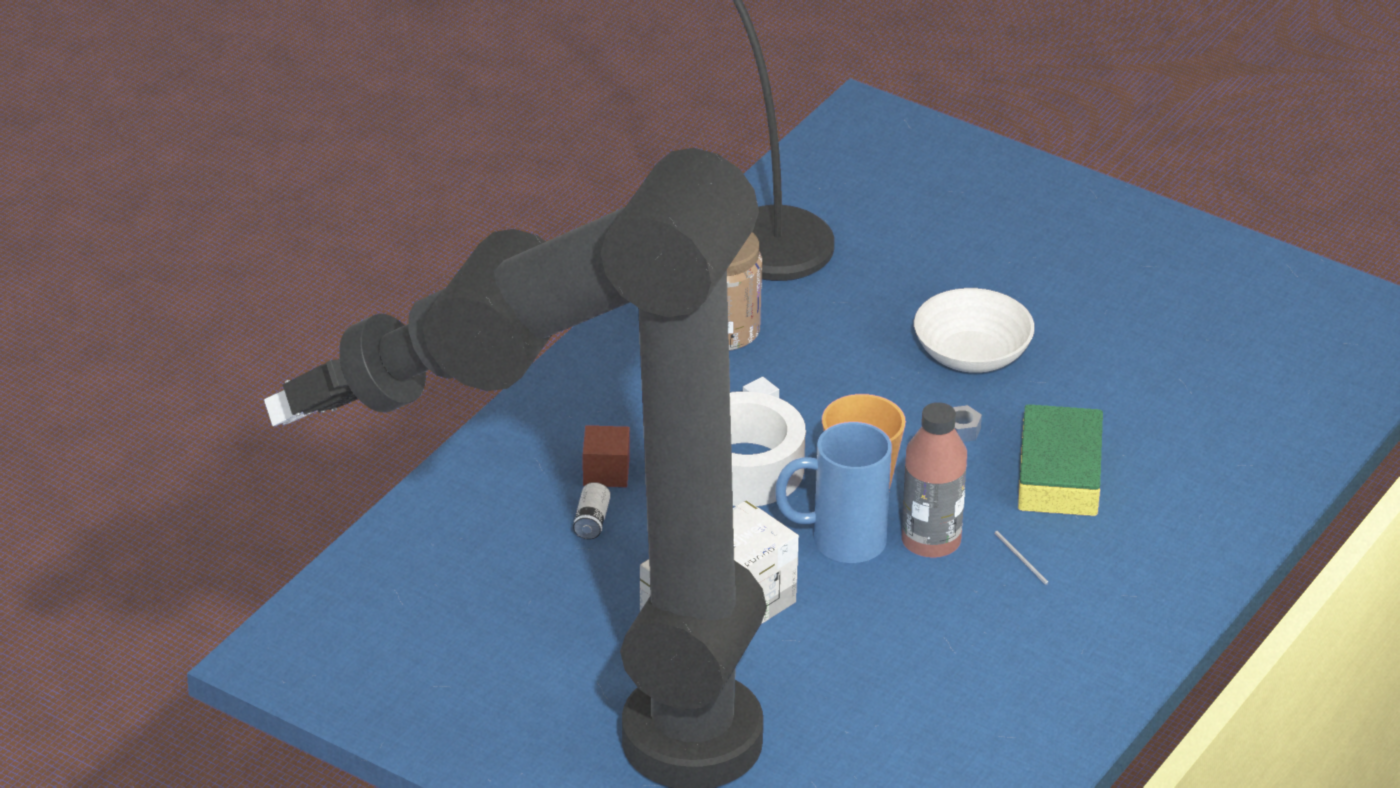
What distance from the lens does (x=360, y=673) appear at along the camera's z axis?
371.0 cm

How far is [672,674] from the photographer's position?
139.07 inches

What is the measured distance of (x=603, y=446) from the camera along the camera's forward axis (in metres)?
3.893

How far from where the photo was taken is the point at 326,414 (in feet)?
17.317

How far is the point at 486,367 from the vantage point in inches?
135.24

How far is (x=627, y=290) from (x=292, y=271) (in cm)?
225.8

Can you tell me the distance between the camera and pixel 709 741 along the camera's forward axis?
141.66 inches

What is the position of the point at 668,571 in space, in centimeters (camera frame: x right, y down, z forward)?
(-2.6, 14.6, 348.6)

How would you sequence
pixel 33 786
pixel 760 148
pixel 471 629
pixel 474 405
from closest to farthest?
pixel 471 629
pixel 33 786
pixel 474 405
pixel 760 148

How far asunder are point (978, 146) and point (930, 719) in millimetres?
858

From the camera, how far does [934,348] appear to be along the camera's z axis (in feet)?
13.195

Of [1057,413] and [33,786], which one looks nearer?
[1057,413]

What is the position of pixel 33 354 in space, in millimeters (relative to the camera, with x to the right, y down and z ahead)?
(-843, -50, 5364)

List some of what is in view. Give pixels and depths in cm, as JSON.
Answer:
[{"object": "nut", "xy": [967, 423], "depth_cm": 398.6}, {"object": "bottle", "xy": [934, 485], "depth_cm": 378.7}]

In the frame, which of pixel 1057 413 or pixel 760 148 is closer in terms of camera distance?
pixel 1057 413

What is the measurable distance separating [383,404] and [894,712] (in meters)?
0.534

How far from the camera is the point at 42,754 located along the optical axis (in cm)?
479.8

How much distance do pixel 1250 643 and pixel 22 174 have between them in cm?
179.7
